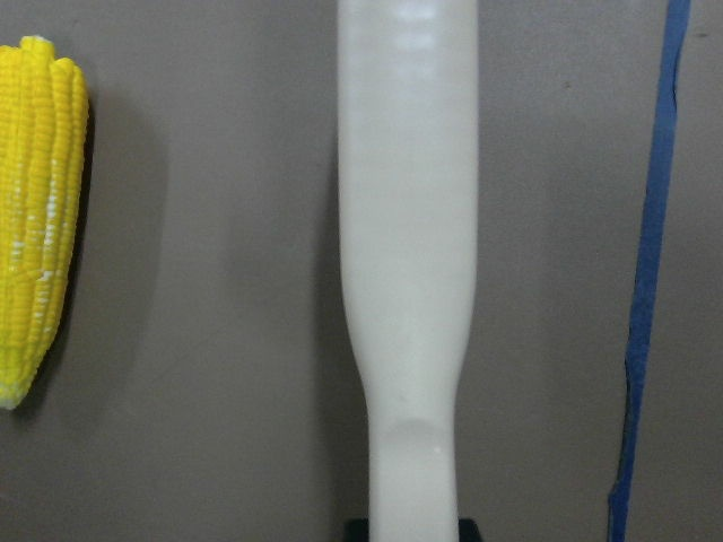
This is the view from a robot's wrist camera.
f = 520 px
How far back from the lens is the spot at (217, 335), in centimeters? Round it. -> 28 centimeters
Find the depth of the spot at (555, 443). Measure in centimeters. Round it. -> 26 centimeters
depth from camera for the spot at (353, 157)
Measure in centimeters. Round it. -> 13 centimeters
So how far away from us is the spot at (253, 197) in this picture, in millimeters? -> 281 millimeters
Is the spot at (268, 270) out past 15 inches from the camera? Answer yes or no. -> No
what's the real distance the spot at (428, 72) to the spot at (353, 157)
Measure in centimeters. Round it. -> 3 centimeters
